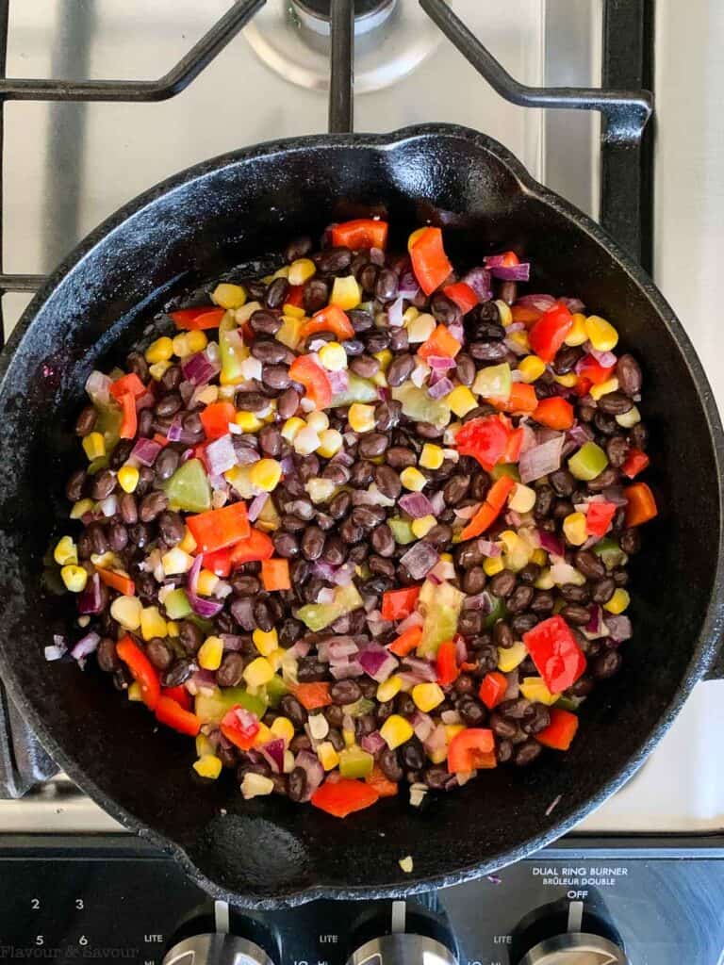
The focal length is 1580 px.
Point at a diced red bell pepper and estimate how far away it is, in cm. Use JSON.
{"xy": [555, 653], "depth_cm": 60.5}
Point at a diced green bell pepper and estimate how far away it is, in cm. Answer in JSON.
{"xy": [226, 704], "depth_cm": 61.4}
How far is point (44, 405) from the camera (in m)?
0.593
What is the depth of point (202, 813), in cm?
59.4
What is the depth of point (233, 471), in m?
0.611
